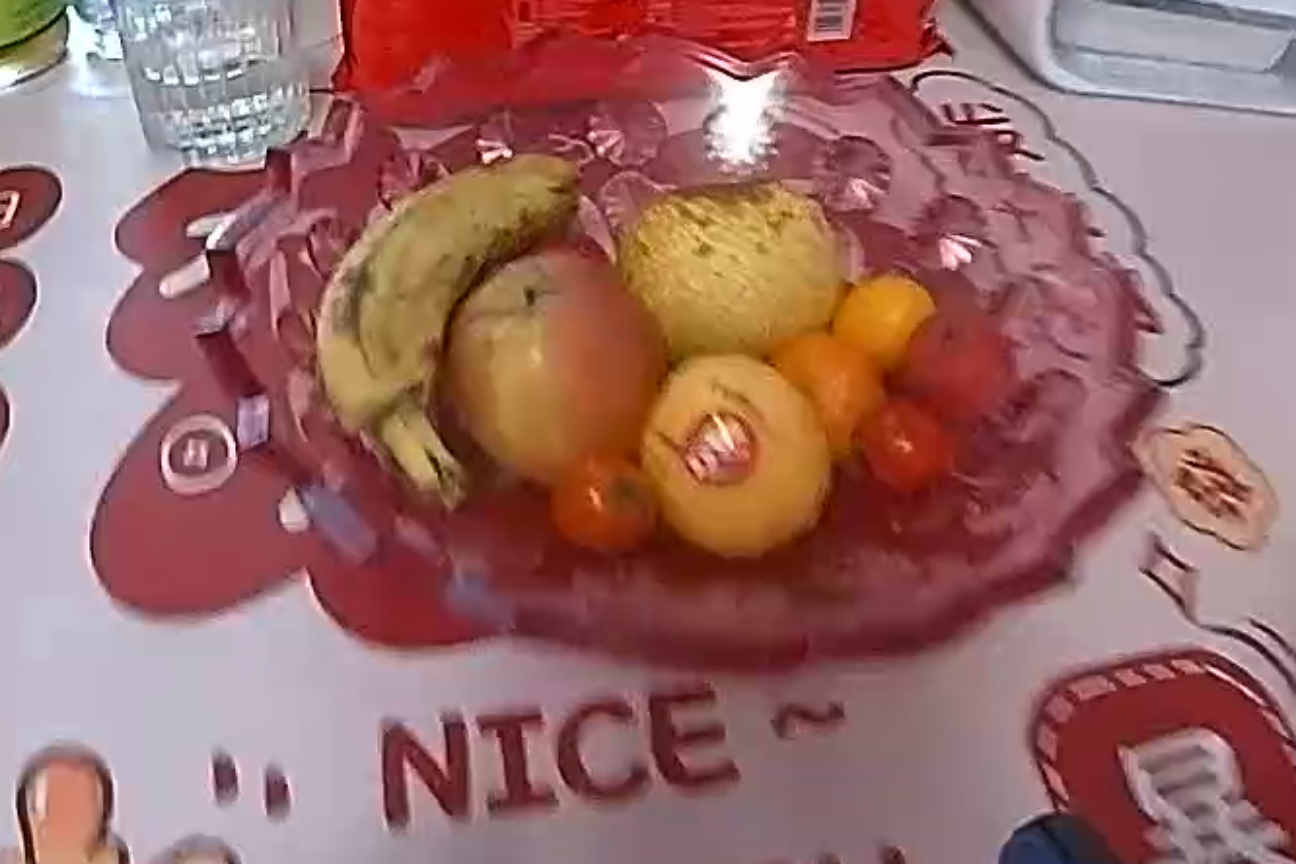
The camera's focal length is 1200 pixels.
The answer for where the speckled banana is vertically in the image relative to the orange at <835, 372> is up.
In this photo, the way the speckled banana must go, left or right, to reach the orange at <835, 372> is right.
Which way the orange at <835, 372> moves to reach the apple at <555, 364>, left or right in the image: left.
